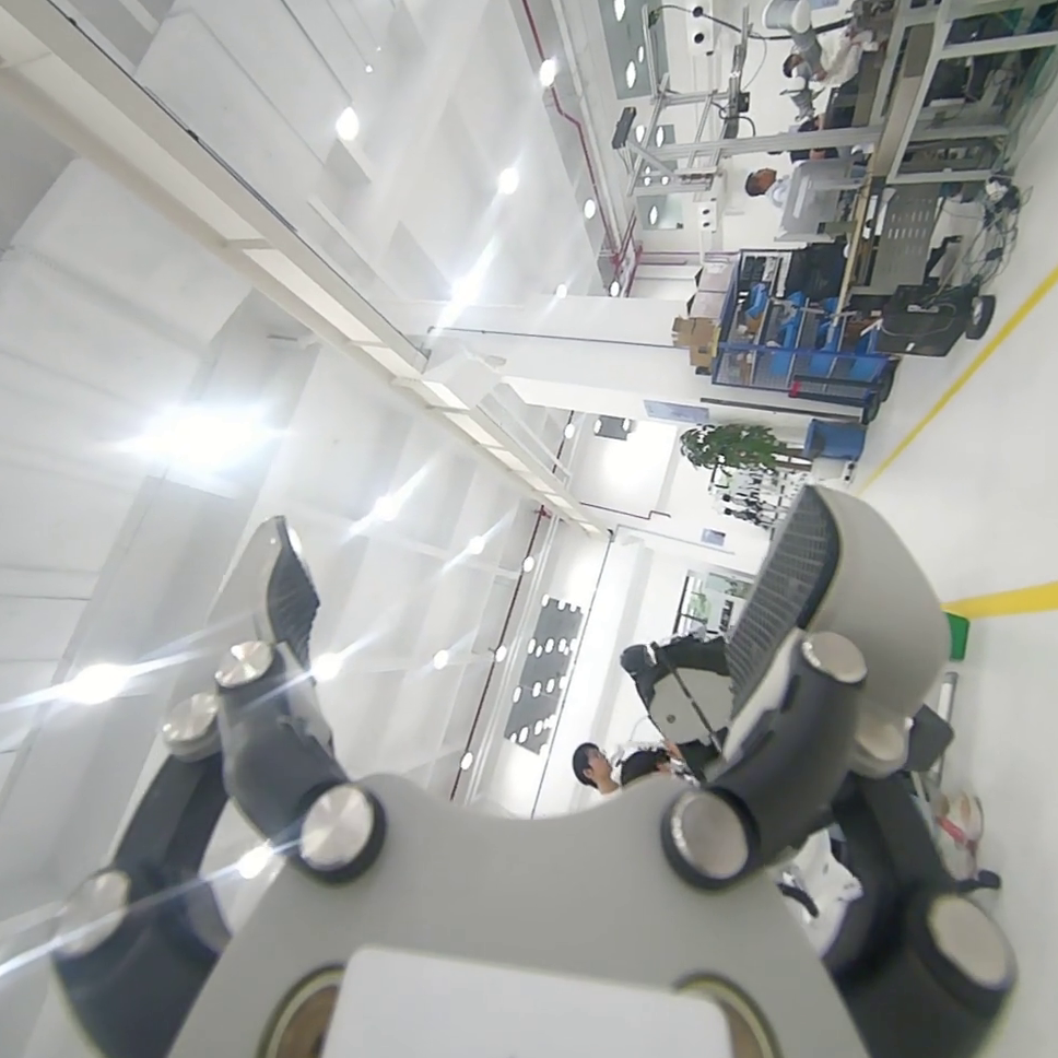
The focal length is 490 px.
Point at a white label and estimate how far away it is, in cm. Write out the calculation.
Pixel: (420, 1025)
Edges: (332, 1023), (726, 1023)
Size in pixels = 726 - 332 = 394 px
Real size: about 3.6 cm
Distance = focal length * real size / size in pixels = 490 * 3.6 / 394 = 4.5 cm
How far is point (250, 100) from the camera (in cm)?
367.9
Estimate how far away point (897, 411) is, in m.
3.930
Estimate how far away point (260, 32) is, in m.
3.568
